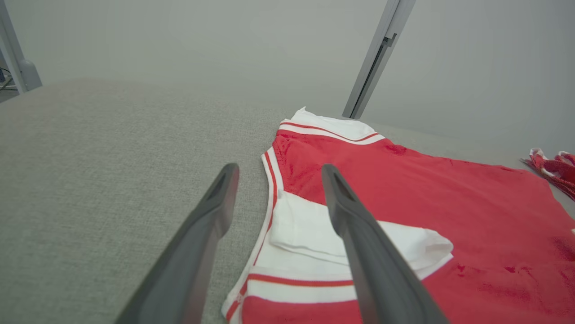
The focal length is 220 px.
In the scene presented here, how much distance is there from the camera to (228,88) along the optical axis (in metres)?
0.681

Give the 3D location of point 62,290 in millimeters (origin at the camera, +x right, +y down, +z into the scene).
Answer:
(-133, 80, 121)

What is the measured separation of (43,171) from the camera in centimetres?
18.1

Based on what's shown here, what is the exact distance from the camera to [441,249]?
173 mm

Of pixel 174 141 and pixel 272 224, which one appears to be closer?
pixel 272 224

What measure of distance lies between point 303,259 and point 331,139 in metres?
0.180

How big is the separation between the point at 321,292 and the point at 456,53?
769mm

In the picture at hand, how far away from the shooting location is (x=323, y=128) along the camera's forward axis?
0.322 m

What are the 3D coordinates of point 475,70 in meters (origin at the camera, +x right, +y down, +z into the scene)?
(0.573, -0.258, 0.647)

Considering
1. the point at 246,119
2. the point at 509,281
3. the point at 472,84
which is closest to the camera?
the point at 509,281

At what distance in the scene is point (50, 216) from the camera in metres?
0.152

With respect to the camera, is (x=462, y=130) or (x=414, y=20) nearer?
(x=414, y=20)

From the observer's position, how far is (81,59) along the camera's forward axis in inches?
24.54

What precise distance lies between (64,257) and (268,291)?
0.134 m

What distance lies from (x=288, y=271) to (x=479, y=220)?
0.233m

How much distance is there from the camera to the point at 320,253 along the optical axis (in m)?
0.162

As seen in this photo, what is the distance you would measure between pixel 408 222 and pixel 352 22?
55.4cm

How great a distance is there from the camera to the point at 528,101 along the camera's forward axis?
70.4cm

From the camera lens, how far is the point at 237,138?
0.908 ft

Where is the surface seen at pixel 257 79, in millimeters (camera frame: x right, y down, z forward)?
(-91, -231, 665)

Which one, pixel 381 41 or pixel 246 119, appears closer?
pixel 246 119

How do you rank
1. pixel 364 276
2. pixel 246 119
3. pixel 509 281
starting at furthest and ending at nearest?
pixel 246 119, pixel 509 281, pixel 364 276

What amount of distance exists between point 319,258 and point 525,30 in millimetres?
882
